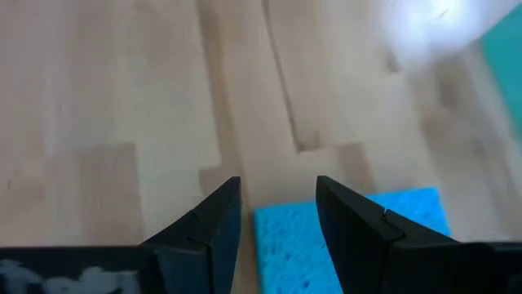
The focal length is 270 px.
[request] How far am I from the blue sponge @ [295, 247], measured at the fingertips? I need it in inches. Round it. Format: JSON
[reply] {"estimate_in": 2}
